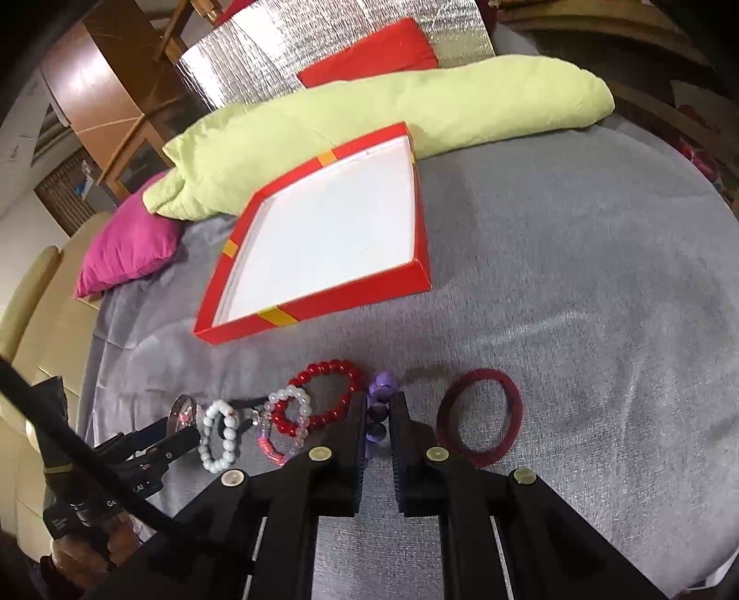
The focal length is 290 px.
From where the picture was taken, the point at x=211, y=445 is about 205 mm away.
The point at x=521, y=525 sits 47 mm from the camera.
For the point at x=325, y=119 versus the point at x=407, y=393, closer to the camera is the point at x=407, y=393.
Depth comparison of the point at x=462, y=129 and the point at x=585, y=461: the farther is the point at x=462, y=129.
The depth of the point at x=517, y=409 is 129 mm.
